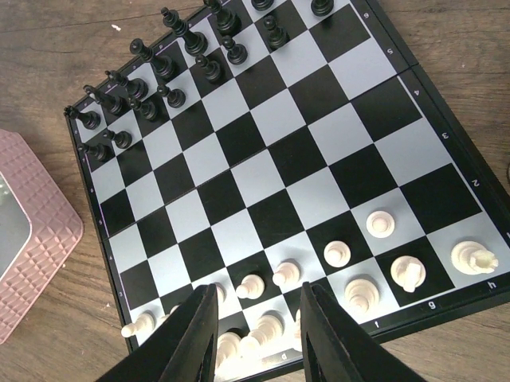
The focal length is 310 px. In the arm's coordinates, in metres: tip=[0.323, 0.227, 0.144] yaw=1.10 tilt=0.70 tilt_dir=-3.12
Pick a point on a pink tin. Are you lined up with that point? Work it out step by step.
Pink tin: at (41, 228)
Where the gripper would land if lowered vertically: (322, 272)
Gap right in the picture ≈ -0.232 m
Gap up in the picture ≈ 0.029 m
Picture right, in the arm's axes = (cos(yaw), sin(yaw)) = (cos(1.10), sin(1.10)) = (0.454, 0.891)
Picture up, in the arm's axes = (-sin(yaw), cos(yaw)) = (-0.891, 0.454)
Move = gap right * picture right + gap up * picture up = -0.232 * (0.454, 0.891) + 0.029 * (-0.891, 0.454) = (-0.131, -0.194) m
New position = tip + move = (0.323, 0.227) + (-0.131, -0.194) = (0.192, 0.033) m
Distance to move = sqrt((-0.131)^2 + (-0.194)^2) = 0.234 m
Lined up (within 0.02 m)? 0.234 >= 0.02, so no
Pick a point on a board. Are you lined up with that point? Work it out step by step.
Board: at (321, 133)
Where the gripper would land if lowered vertically: (322, 272)
Gap right in the picture ≈ 0.003 m
Gap up in the picture ≈ 0.091 m
Picture right, in the arm's axes = (cos(yaw), sin(yaw)) = (cos(1.10), sin(1.10)) = (0.454, 0.891)
Picture up, in the arm's axes = (-sin(yaw), cos(yaw)) = (-0.891, 0.454)
Move = gap right * picture right + gap up * picture up = 0.003 * (0.454, 0.891) + 0.091 * (-0.891, 0.454) = (-0.080, 0.044) m
New position = tip + move = (0.323, 0.227) + (-0.080, 0.044) = (0.243, 0.271) m
Distance to move = sqrt((-0.080)^2 + 0.044^2) = 0.091 m
Lined up (within 0.02 m)? 0.091 >= 0.02, so no
